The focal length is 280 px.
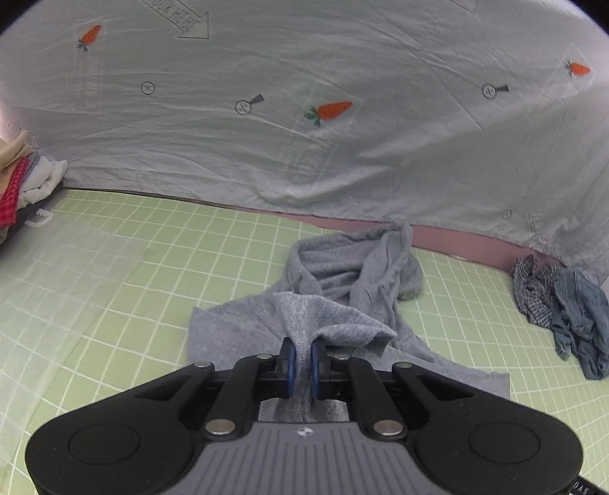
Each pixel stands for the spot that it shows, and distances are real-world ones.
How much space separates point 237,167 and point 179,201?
0.406 feet

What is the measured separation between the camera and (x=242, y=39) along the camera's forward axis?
308 mm

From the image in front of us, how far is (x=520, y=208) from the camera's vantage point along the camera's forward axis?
481 millimetres

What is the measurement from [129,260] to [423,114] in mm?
499

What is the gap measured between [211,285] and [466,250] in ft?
1.683

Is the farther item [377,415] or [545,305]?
[545,305]

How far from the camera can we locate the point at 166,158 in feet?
1.505

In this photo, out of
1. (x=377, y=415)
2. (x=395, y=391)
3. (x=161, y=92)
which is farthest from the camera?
(x=161, y=92)

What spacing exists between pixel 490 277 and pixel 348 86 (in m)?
0.477

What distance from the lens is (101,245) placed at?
1.178 ft

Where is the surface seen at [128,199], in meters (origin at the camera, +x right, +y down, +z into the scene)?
(-0.336, -0.150, 0.458)

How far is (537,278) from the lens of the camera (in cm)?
54.5

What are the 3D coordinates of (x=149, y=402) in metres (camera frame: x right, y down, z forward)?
(-0.042, 0.034, 0.064)

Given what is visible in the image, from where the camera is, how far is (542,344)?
1.313ft

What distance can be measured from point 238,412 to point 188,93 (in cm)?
49.8

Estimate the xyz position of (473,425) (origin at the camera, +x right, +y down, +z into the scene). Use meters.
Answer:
(0.041, 0.036, 0.053)

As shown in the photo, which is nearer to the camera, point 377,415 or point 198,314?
point 377,415

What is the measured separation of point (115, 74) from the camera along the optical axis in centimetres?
32.7

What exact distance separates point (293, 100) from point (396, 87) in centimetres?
16.1

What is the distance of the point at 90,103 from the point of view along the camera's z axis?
362mm

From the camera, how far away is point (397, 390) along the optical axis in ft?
0.286

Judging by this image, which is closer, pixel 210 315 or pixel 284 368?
pixel 284 368

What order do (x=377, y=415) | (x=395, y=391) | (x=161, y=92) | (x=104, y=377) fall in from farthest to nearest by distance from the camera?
(x=161, y=92) > (x=104, y=377) > (x=395, y=391) > (x=377, y=415)
